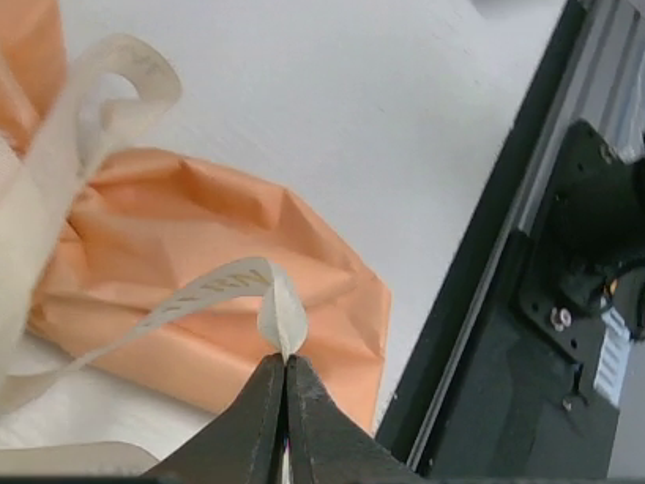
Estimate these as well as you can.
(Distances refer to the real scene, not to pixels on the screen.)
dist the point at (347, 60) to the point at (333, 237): 164 mm
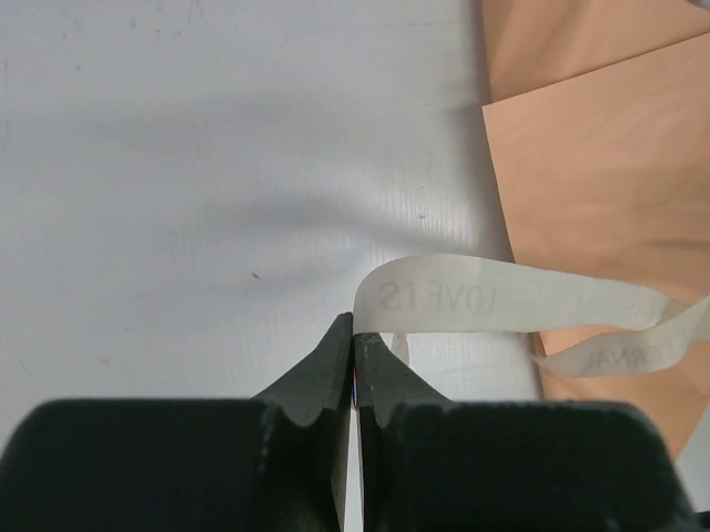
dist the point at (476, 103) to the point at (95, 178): 281 mm
